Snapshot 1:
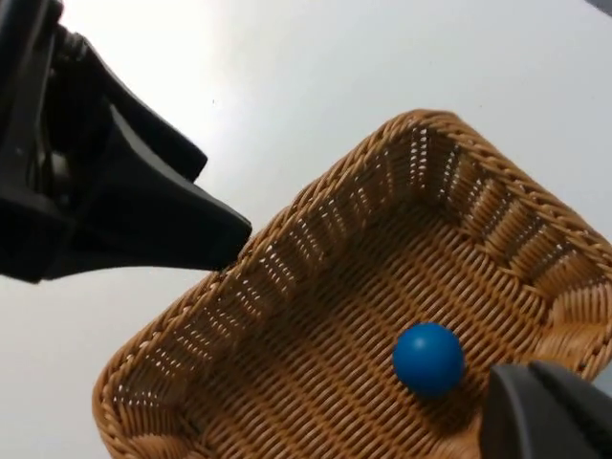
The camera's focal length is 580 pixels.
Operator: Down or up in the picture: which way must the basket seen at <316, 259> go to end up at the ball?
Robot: down
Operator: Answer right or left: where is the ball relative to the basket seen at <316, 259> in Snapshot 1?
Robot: right
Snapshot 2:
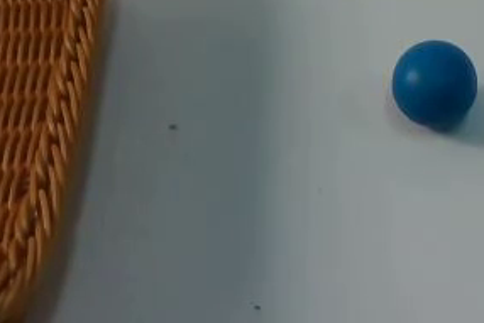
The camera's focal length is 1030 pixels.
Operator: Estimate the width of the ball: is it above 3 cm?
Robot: yes
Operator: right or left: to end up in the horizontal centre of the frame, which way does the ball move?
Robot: left
